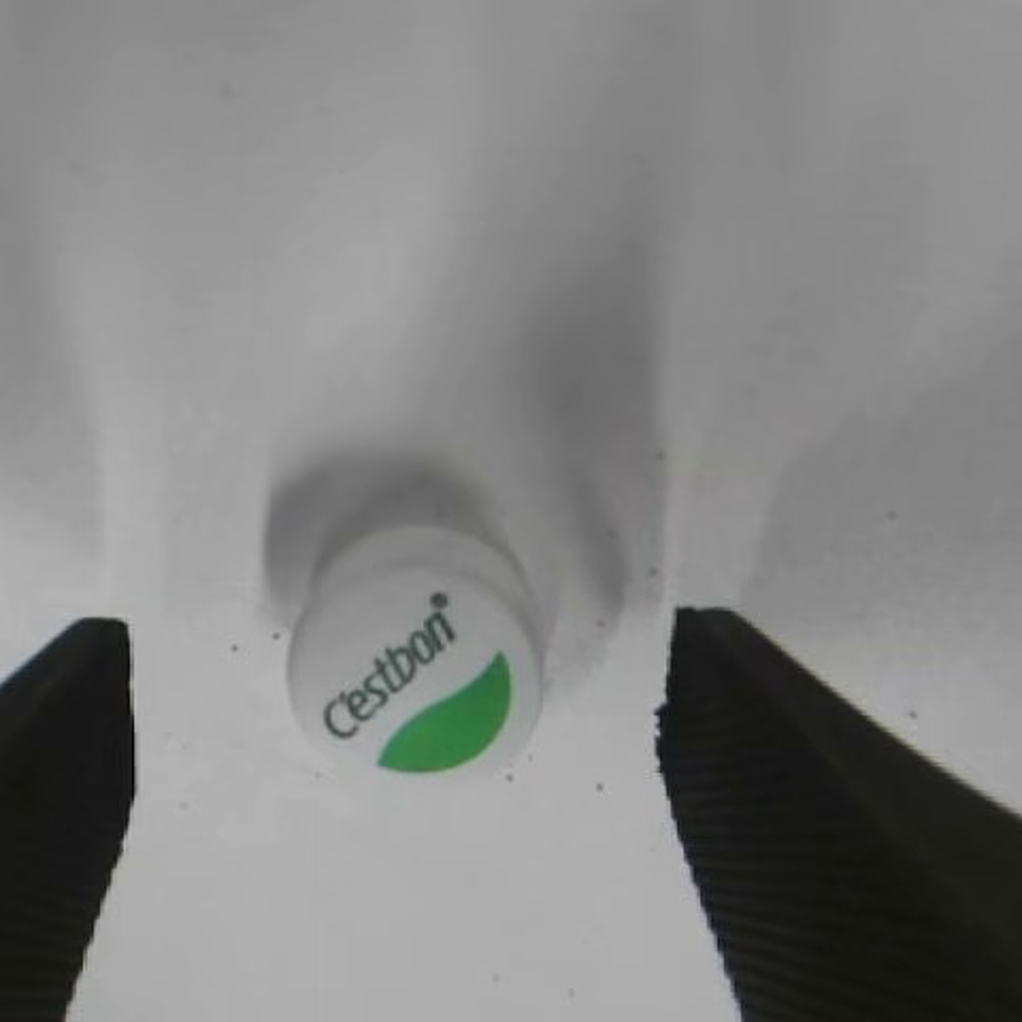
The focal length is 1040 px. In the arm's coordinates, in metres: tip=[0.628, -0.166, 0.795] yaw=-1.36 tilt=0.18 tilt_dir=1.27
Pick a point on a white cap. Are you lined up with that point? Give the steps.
White cap: at (414, 658)
Where the gripper would land: (401, 691)
Gap right in the picture: about 0.001 m
Gap up in the picture: about 0.007 m
Picture right, in the arm's axes = (cos(yaw), sin(yaw)) = (cos(-1.36), sin(-1.36)) = (0.209, -0.978)
Picture up, in the arm's axes = (-sin(yaw), cos(yaw)) = (0.978, 0.209)
Move = gap right * picture right + gap up * picture up = 0.001 * (0.209, -0.978) + 0.007 * (0.978, 0.209) = (0.007, 0.000) m
Goal = tip + move = (0.628, -0.166) + (0.007, 0.000) = (0.635, -0.166) m
Distance to move = sqrt(0.007^2 + 0.000^2) = 0.007 m
Lined up (within 0.02 m)? 0.007 < 0.02, so yes
